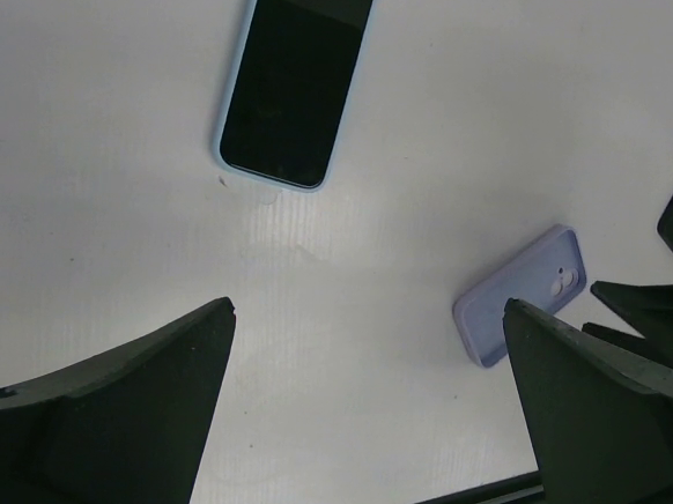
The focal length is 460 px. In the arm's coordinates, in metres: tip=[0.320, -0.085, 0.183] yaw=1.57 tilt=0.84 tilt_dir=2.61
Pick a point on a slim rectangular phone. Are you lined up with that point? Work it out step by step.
Slim rectangular phone: pixel (297, 78)
Going straight down, the gripper lands at: (243, 240)
Gap right in the image ≈ 0.035 m
Gap up in the image ≈ 0.100 m
Image right, in the arm's axes = (cos(yaw), sin(yaw)) = (cos(1.57), sin(1.57)) = (0.001, 1.000)
Image up, in the arm's axes = (-sin(yaw), cos(yaw)) = (-1.000, 0.001)
Move = gap right × image right + gap up × image up = 0.035 × (0.001, 1.000) + 0.100 × (-1.000, 0.001) = (-0.100, 0.035) m
Target = tip + move = (0.320, -0.085) + (-0.100, 0.035) = (0.220, -0.050) m
Length of the move = √((-0.100)² + 0.035²) = 0.106 m
Lined up (within 0.02 m)? 0.106 ≥ 0.02, so no
